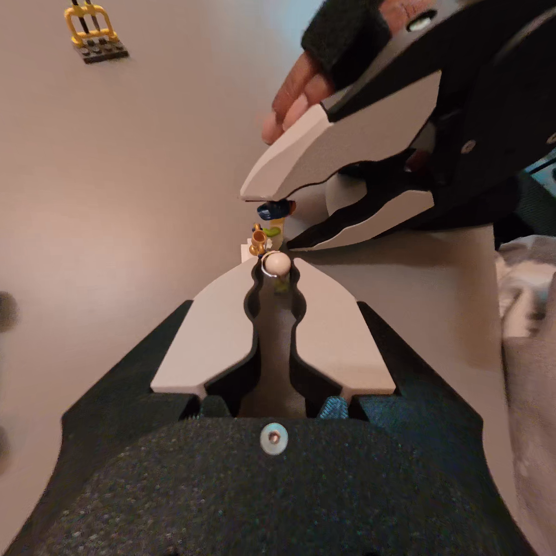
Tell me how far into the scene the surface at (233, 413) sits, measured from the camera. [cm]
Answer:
approx. 13.6 cm
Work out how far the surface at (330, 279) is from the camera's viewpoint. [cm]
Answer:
approx. 10.8 cm
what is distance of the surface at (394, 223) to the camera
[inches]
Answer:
approx. 5.8 in
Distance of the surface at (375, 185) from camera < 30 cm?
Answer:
yes
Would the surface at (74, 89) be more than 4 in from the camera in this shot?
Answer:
yes
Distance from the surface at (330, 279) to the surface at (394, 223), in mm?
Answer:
approx. 73 mm
